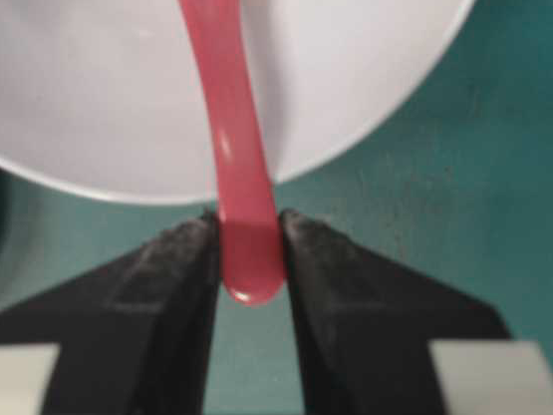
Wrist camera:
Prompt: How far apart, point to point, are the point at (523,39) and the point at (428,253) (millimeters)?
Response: They're about 88mm apart.

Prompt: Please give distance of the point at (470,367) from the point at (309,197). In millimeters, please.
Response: Just about 169mm.

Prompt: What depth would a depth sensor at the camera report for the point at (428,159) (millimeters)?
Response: It's roughly 245mm from the lens.

